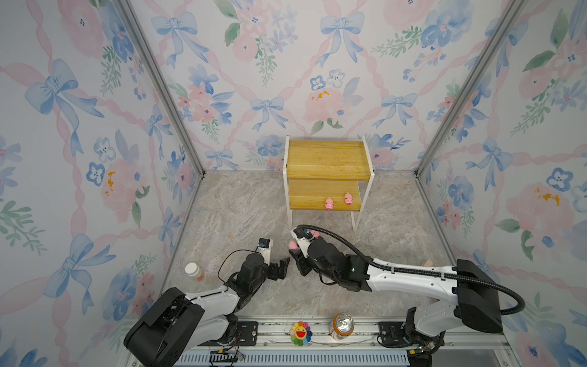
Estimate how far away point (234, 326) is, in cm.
67.3
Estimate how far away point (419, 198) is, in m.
1.124
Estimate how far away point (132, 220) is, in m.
0.742
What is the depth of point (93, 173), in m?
0.590
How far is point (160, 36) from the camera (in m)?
0.773
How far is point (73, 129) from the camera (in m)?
0.534
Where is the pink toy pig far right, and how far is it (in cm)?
(348, 198), 88.4 cm
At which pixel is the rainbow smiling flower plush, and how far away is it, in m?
(301, 333), 0.753 m
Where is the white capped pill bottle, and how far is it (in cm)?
(192, 269), 81.9 cm
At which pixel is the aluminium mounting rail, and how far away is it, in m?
(282, 341), 0.747 m
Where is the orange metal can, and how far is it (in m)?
(342, 326), 0.673 m
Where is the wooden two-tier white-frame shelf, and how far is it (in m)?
(321, 175), 0.759 m
